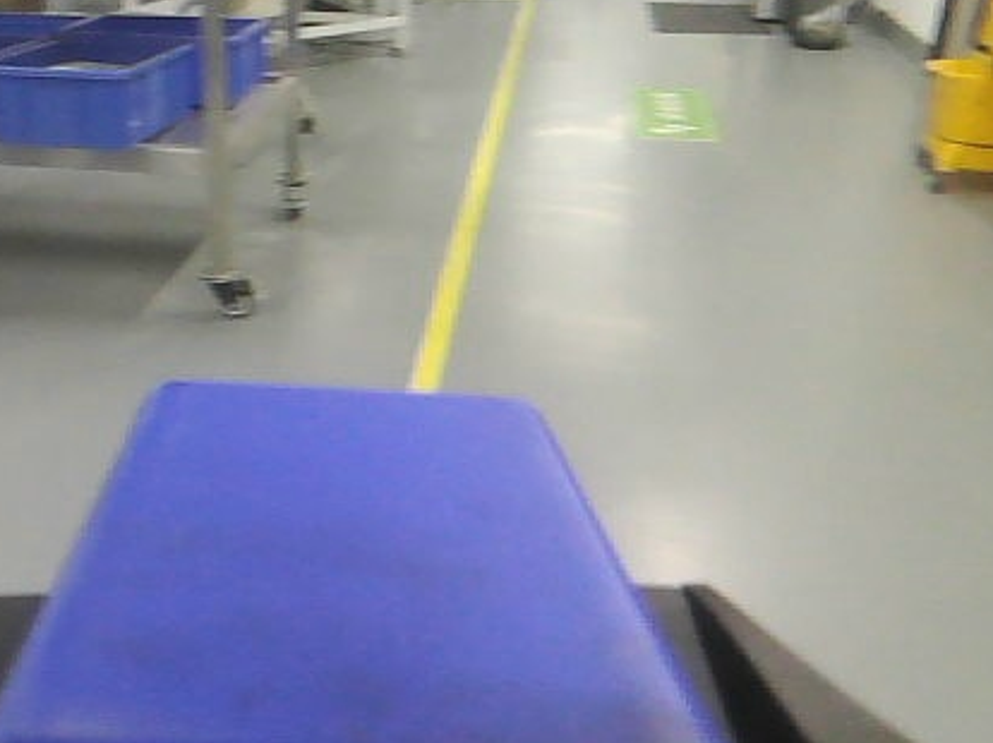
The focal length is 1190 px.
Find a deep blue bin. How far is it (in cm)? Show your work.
Location: (346, 698)
Endpoints: (13, 672), (679, 672)
Size in pixels = 679 - 13 = 666 px
True size: about 4.4 cm
Distance = focal length * true size / size in pixels = 1190 * 4.4 / 666 = 7.9 cm
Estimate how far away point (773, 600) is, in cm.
169.6
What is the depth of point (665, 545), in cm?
182.4
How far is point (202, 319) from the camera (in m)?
2.66
